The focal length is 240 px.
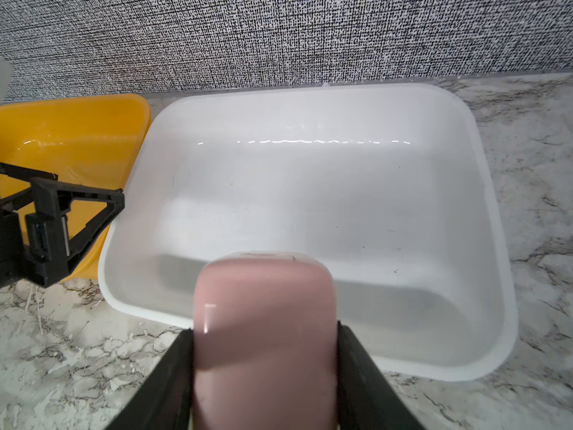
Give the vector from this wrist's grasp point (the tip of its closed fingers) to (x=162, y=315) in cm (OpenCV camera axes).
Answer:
(-10.0, 3.4, 10.8)

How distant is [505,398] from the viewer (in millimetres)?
223

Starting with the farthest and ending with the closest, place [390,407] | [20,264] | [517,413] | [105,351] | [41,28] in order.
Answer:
1. [41,28]
2. [105,351]
3. [517,413]
4. [20,264]
5. [390,407]

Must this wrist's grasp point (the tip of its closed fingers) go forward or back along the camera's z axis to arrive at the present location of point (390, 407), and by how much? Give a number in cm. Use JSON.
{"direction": "back", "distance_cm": 3.3}

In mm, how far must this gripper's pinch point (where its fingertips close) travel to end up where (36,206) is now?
172

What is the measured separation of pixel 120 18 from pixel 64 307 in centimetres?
40.8

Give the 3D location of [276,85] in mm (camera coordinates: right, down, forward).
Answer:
(-19, -211, 413)

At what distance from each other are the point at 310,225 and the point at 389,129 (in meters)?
0.146

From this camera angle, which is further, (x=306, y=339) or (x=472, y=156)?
(x=472, y=156)

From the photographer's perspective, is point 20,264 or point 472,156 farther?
point 472,156

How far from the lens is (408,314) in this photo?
24.9 cm

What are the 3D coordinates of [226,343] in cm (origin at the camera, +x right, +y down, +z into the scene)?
(-2.0, 3.8, 7.6)

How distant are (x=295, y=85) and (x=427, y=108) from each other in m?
0.215

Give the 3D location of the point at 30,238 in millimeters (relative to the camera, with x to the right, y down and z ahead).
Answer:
(-170, 15, 142)

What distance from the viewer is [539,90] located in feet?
1.076

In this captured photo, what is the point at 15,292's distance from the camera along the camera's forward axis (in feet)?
1.004

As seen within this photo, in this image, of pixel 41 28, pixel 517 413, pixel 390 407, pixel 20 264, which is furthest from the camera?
pixel 41 28

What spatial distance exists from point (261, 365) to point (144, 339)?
0.863ft

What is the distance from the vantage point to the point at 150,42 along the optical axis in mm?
372

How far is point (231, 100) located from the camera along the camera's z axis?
0.286 metres

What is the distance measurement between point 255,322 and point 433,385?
0.231 m

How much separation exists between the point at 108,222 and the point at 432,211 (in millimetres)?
321

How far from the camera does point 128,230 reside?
25.8 centimetres

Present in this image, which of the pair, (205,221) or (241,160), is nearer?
(205,221)

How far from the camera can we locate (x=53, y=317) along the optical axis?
287 millimetres

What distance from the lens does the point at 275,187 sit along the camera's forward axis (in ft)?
1.027

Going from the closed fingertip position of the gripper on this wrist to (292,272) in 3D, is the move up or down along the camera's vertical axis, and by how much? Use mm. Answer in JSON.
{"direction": "up", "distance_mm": 30}
